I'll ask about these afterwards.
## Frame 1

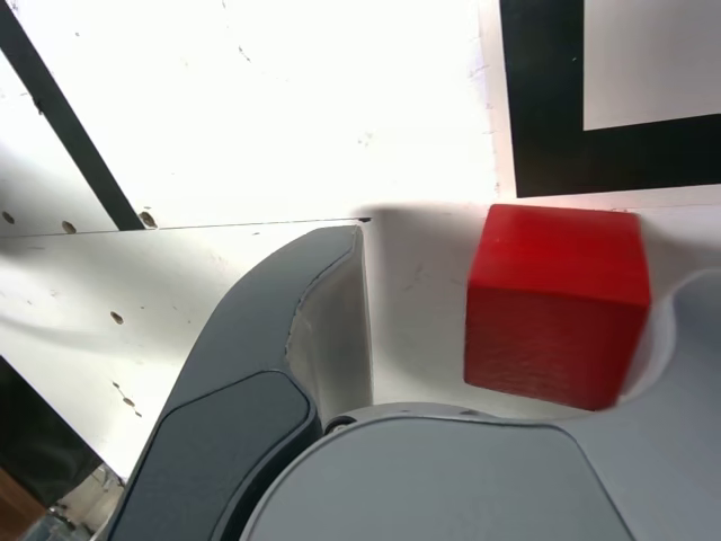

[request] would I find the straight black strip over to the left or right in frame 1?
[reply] Left.
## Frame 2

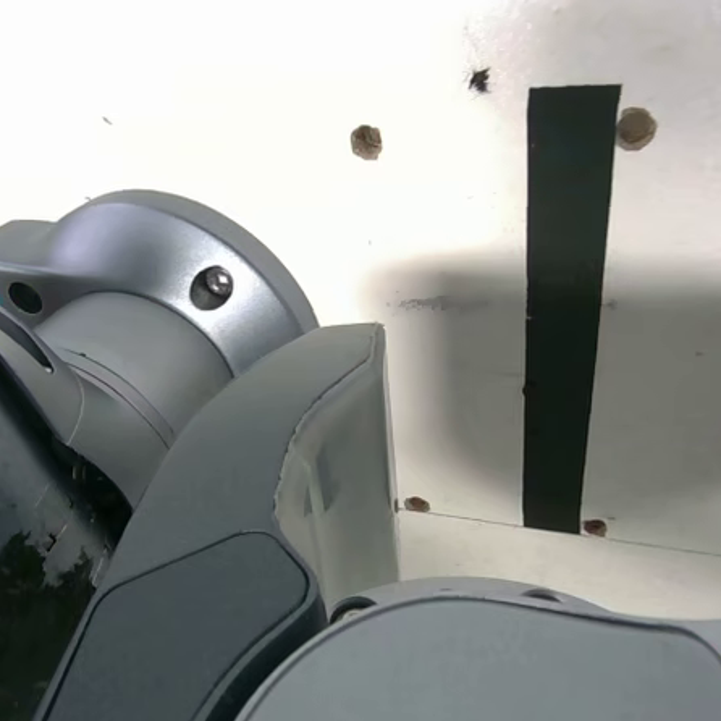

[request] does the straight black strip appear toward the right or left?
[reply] Right.
